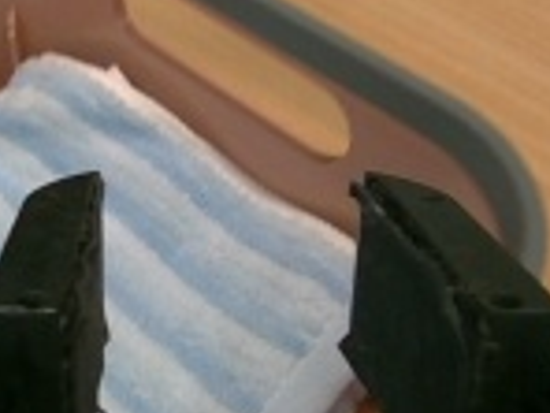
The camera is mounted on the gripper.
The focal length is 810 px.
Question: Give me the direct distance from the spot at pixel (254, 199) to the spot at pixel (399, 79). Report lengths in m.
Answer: Close to 0.061 m.

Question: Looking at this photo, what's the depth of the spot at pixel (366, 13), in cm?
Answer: I'd say 33.8 cm.

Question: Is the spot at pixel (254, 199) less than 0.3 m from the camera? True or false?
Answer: True

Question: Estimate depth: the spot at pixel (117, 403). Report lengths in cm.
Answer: Its depth is about 19.7 cm.

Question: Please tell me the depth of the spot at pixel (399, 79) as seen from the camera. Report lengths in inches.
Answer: The spot at pixel (399, 79) sits about 7.1 in away.

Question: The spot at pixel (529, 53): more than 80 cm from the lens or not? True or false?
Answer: False

